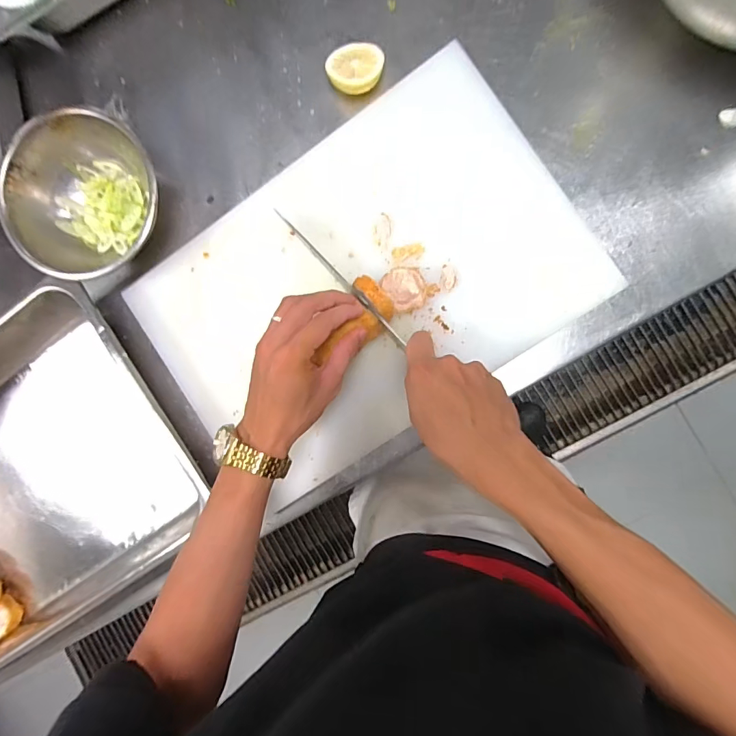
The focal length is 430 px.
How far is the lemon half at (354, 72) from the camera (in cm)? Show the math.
Edges: (324, 67), (384, 67)
True span ≈ 6.4 cm
Apparent span = 384 − 324 = 60 px
Distance = focal length × true span / apparent span = 430 × 6.4 / 60 = 45.9 cm
